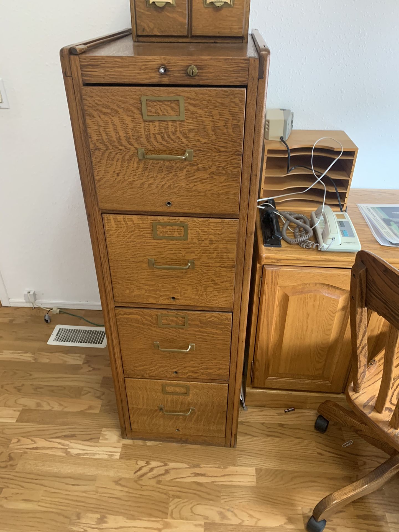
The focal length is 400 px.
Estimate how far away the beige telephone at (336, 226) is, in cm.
125.5
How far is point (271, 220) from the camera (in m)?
1.31
